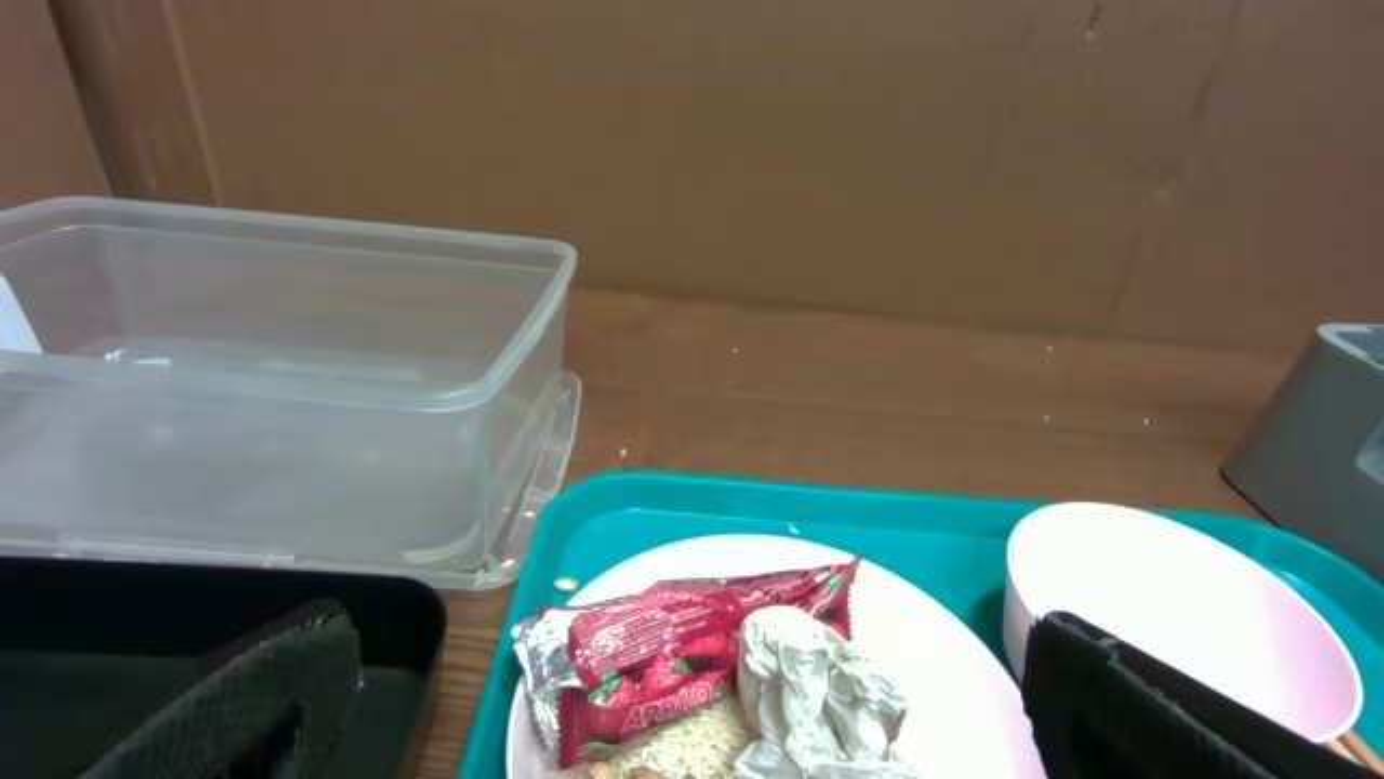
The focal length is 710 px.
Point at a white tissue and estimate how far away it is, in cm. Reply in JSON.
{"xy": [824, 704], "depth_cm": 21.7}
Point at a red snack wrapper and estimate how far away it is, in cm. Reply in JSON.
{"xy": [656, 639], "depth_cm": 23.9}
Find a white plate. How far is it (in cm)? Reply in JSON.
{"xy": [967, 734], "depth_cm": 26.0}
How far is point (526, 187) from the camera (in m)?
0.576
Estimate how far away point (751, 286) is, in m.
0.610
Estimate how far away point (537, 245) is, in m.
0.394
